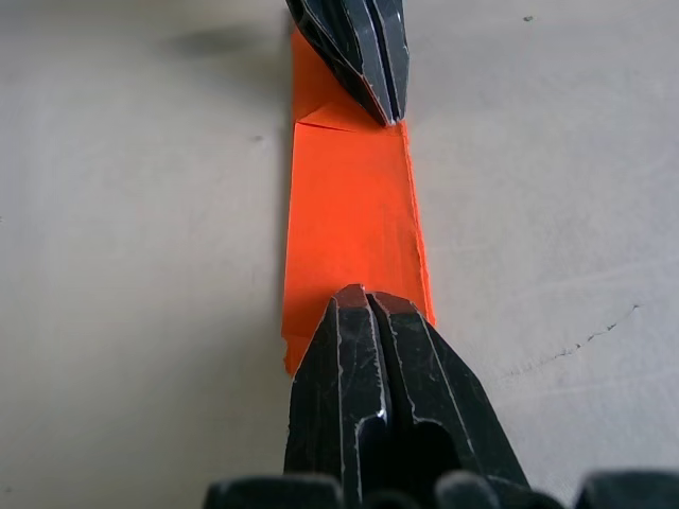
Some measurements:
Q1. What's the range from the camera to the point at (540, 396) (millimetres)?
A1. 101 millimetres

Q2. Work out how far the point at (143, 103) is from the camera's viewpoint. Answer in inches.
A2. 5.4 inches

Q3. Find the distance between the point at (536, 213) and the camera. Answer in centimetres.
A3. 12.6 centimetres

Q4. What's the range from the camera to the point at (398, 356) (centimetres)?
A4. 6.8 centimetres

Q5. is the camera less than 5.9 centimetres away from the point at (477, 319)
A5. no

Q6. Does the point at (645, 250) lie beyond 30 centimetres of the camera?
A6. no

